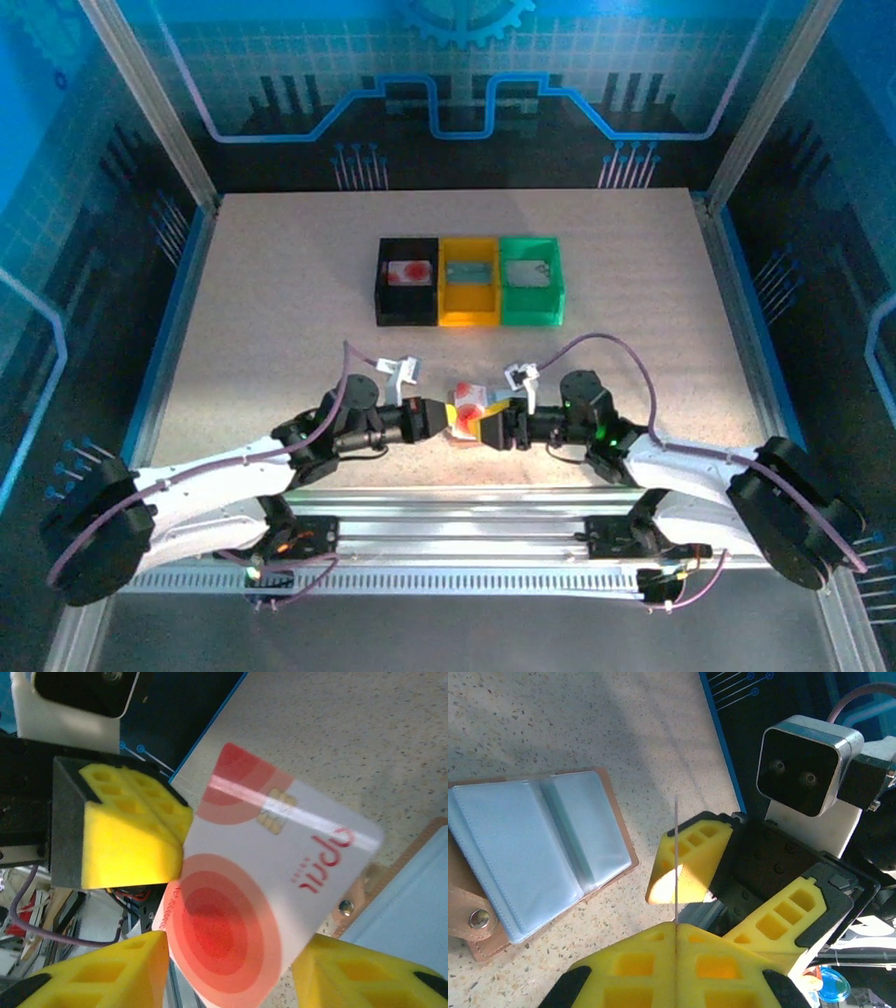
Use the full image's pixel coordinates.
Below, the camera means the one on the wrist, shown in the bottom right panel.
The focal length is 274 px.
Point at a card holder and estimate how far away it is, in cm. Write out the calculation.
Pixel: (532, 854)
Edges: (513, 781), (578, 901)
Span in pixels = √((578 − 513)² + (901 − 781)²) = 136 px
Real span ≈ 9.6 cm
Distance from the camera = focal length × real span ÷ span in pixels = 274 × 9.6 ÷ 136 = 19.3 cm
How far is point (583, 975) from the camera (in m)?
0.060
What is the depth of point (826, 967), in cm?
86.6
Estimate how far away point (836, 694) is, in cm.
55.8
